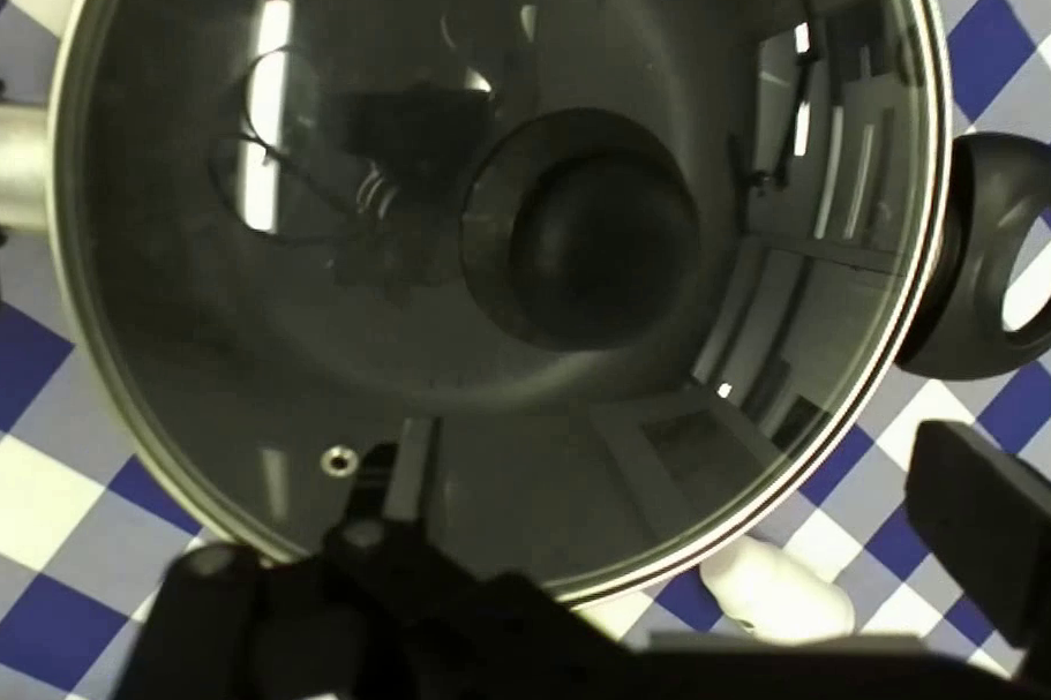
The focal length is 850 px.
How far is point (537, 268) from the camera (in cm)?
18.8
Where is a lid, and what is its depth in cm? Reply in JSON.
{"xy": [500, 186], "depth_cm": 19.2}
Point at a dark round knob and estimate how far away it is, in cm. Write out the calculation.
Pixel: (602, 246)
Edge pixels: (603, 156), (603, 347)
Apparent span = 347 - 156 = 191 px
Actual span: about 4.3 cm
Distance = focal length * actual span / apparent span = 850 * 4.3 / 191 = 19.1 cm
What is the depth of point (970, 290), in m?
0.274
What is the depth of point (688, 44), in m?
0.315
